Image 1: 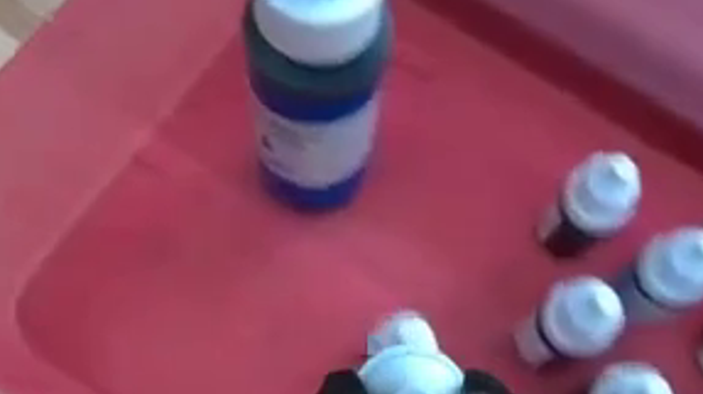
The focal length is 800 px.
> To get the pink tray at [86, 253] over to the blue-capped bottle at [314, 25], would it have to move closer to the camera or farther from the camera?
Closer
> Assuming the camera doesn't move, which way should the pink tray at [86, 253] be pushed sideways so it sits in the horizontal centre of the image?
Right
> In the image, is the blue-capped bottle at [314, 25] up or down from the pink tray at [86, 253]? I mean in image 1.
Up
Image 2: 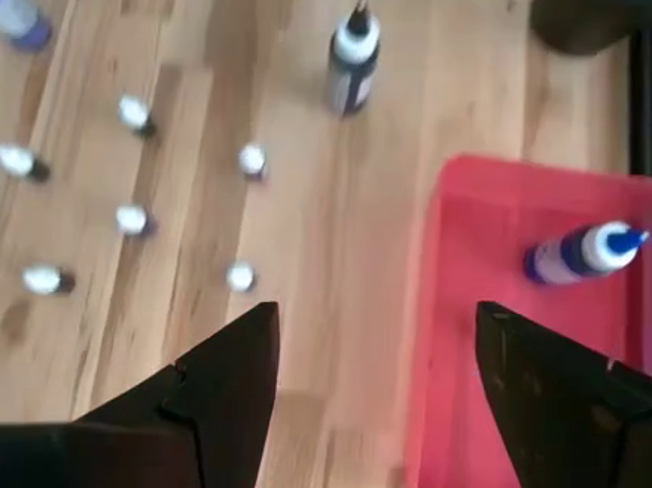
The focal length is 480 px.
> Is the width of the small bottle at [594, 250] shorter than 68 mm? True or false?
True
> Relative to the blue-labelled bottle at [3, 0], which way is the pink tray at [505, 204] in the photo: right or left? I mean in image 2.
Right
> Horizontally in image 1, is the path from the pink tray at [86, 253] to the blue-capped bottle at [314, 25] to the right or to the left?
Right
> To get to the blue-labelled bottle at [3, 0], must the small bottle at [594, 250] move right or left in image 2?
Left
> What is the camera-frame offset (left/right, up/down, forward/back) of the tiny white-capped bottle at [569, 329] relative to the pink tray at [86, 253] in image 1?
136 mm right, 20 mm down, 37 mm back
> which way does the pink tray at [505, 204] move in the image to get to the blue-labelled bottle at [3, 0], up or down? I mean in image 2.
Up
